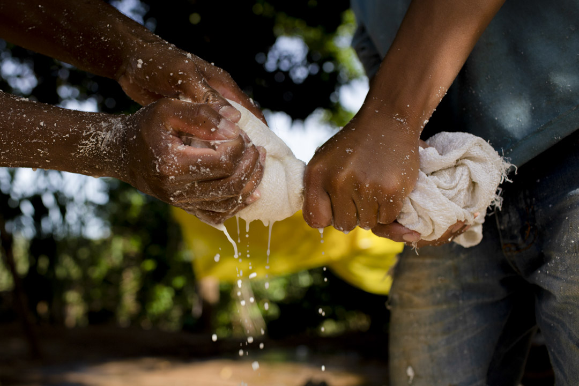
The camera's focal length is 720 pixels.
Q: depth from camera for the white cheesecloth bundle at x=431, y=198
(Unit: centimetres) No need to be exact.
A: From the viewpoint of this photo, the white cheesecloth bundle at x=431, y=198 is 60 cm away.
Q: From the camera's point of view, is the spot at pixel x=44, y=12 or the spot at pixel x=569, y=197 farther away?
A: Between the spot at pixel x=569, y=197 and the spot at pixel x=44, y=12, the object deeper in the scene is the spot at pixel x=44, y=12.
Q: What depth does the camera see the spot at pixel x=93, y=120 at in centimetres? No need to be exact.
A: The spot at pixel x=93, y=120 is at a depth of 57 cm.
